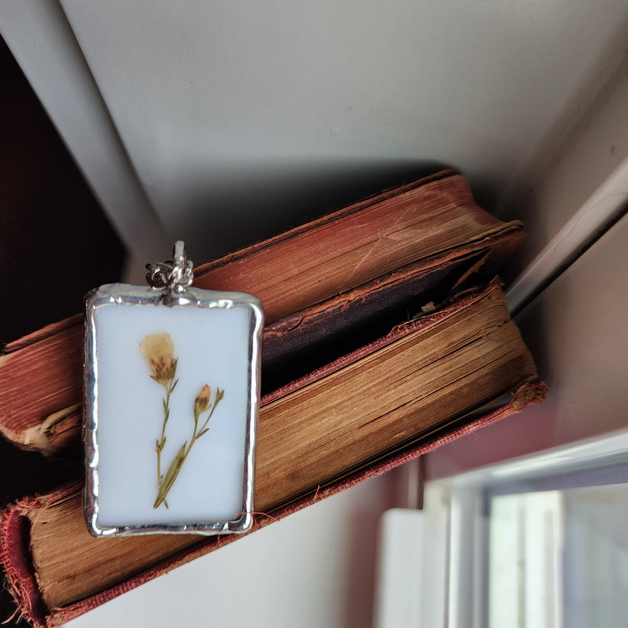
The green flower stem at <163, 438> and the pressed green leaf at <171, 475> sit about 0.8 centimeters from each other.
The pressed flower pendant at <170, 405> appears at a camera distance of 17.3 centimeters.
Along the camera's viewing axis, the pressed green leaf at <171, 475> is 17.4 centimeters out.
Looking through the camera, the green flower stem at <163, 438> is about 17.4 centimeters away.
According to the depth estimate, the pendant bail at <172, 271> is 16.8 centimeters from the camera.
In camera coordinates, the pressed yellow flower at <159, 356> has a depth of 17.2 centimeters.
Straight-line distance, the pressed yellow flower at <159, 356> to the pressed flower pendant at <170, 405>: 1.1 centimeters.
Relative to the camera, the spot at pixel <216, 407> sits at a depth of 17.5 centimeters.
